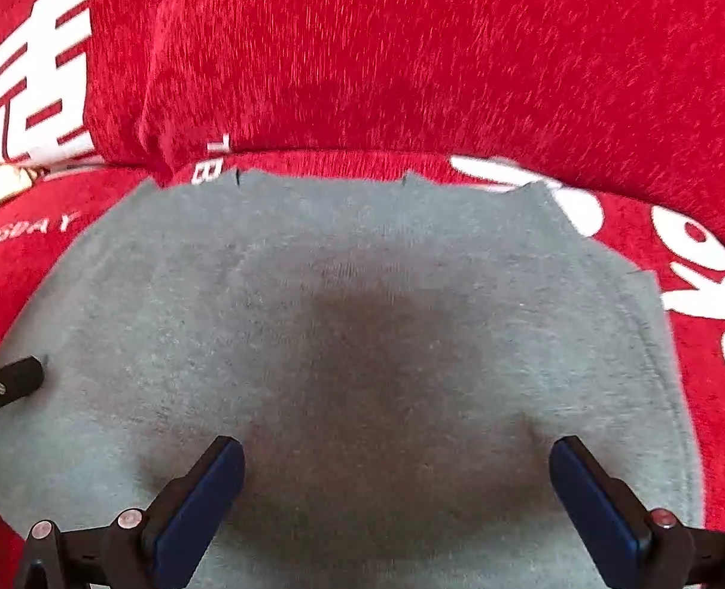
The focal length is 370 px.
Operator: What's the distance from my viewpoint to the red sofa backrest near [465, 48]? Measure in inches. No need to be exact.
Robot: Around 8 in.
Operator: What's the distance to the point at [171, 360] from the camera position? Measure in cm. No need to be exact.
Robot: Somewhere near 16 cm.
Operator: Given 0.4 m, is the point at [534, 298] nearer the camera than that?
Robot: yes
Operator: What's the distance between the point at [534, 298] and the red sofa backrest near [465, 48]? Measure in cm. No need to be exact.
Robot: I get 17 cm.
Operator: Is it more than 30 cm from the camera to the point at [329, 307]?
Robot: no
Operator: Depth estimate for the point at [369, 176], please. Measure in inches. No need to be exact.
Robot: Approximately 11 in.
